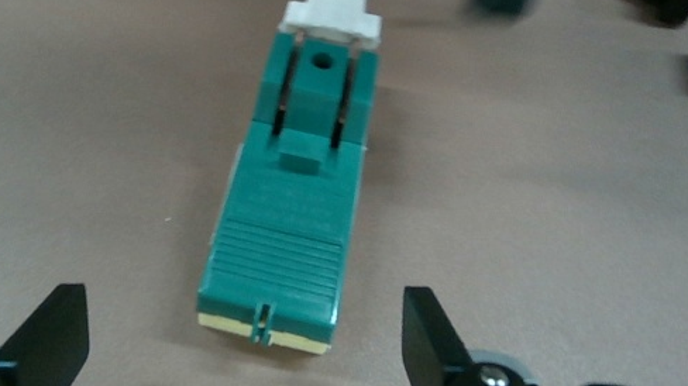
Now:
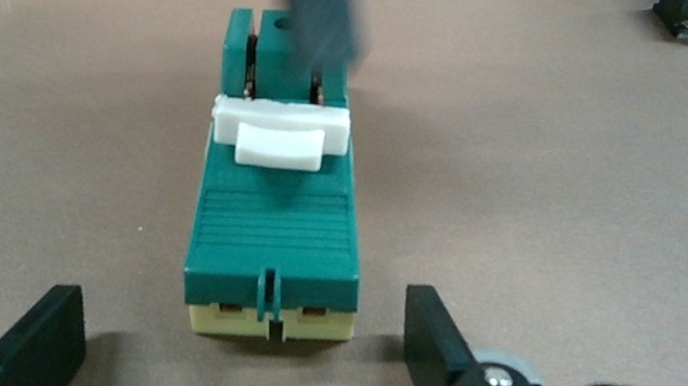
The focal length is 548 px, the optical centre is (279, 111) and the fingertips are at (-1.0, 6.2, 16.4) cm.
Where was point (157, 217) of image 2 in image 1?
[185, 210]
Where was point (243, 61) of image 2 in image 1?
[277, 94]
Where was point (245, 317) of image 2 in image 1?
[244, 326]
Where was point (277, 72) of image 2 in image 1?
[306, 106]
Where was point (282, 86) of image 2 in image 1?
[309, 118]
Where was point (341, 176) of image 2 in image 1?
[340, 225]
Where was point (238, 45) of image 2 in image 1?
[275, 80]
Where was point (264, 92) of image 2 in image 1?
[292, 121]
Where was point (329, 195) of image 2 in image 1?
[326, 241]
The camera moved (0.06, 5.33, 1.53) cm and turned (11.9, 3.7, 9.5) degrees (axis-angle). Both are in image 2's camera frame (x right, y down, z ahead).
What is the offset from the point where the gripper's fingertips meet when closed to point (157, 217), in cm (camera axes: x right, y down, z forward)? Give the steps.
Same point in image 1: (185, 210)
Lens distortion: small
Without the rotation = (185, 210) rotated by (-11.9, -3.7, -9.5) degrees = (170, 355)
Disparity in y = 355 - 217 = 138 px
Pixels from centre = 355 - 111 = 244 px
Depth = (focal length · move down - pixels from centre · move ahead) / disparity = (548 · 5.33 - 244 · 1.53) / 138 = (2920.84 - 373.32) / 138 = 2547.52 / 138 = 18.5 cm
Right of the camera = (x - centre x) · depth / focal length = (157 - 279) · 18.5 / 548 = -4.1 cm
Down from the camera = (y - centre y) · depth / focal length = (217 - 111) · 18.5 / 548 = 3.6 cm
From the fingertips = (right, down, depth) - fingertips = (-4.1, 3.6, 18.5) - (-1.0, 6.2, 16.4) = (-3.1, -2.6, 2.1) cm
Would the fingertips close on that exact spot? no
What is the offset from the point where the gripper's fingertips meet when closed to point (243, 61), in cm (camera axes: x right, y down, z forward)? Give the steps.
Same point in image 1: (277, 94)
Lens distortion: small
Without the rotation = (277, 94) rotated by (-11.9, -3.7, -9.5) degrees = (248, 212)
Disparity in y = 212 - 61 = 151 px
Pixels from centre = 212 - 111 = 101 px
Depth = (focal length · move down - pixels from centre · move ahead) / disparity = (548 · 5.33 - 101 · 1.53) / 151 = (2920.84 - 154.53) / 151 = 2766.31 / 151 = 18.3 cm
Right of the camera = (x - centre x) · depth / focal length = (243 - 279) · 18.3 / 548 = -1.2 cm
Down from the camera = (y - centre y) · depth / focal length = (61 - 111) · 18.3 / 548 = -1.7 cm
From the fingertips = (right, down, depth) - fingertips = (-1.2, -1.7, 18.3) - (-1.0, 6.2, 16.4) = (-0.2, -7.9, 1.9) cm
Would the fingertips close on that exact spot? no
